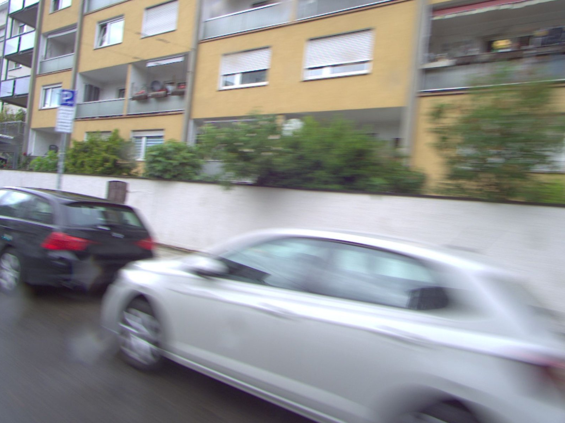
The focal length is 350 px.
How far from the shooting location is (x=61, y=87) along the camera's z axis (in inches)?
361

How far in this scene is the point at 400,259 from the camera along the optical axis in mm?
2325

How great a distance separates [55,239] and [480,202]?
6515 millimetres

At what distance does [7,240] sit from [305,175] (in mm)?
5409

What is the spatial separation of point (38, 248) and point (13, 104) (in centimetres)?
2747

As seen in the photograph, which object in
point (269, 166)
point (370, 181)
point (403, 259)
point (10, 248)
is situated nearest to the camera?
point (403, 259)

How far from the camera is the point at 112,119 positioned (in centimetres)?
1785

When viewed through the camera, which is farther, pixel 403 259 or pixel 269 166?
pixel 269 166

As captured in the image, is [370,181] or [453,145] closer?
[453,145]

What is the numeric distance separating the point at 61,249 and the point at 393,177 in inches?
281

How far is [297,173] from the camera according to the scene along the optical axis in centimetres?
811

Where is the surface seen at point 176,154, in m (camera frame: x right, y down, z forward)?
(-3.03, -1.58, 10.26)

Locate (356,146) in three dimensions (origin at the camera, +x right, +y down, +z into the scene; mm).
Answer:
(1601, -1345, 7418)

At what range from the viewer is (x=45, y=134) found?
905 inches

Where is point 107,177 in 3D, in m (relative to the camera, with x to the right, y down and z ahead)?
(-5.84, -1.08, 12.08)

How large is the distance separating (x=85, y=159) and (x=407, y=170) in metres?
11.4

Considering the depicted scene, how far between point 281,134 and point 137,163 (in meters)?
8.16

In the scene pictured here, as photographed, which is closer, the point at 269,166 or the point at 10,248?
the point at 10,248

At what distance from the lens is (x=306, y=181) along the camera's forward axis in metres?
7.97

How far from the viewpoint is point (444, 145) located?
5912 millimetres

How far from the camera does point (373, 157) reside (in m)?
7.41

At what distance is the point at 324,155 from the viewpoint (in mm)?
7702

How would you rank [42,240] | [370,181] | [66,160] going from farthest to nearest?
[66,160], [370,181], [42,240]
